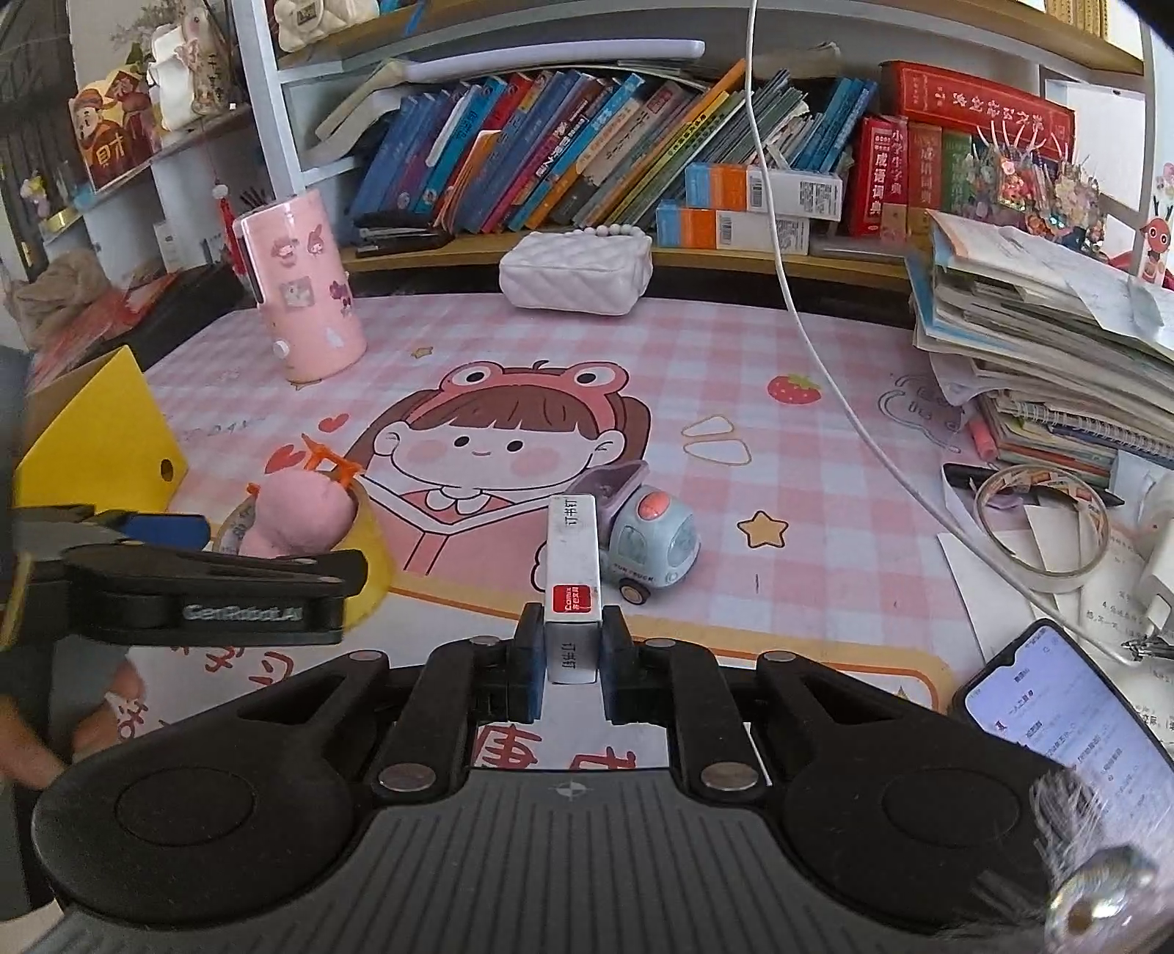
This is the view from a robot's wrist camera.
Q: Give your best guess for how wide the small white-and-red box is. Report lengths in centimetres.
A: 1.3 cm
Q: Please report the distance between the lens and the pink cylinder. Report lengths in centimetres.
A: 37.0 cm
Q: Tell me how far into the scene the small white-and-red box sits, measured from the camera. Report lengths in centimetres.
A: 14.5 cm
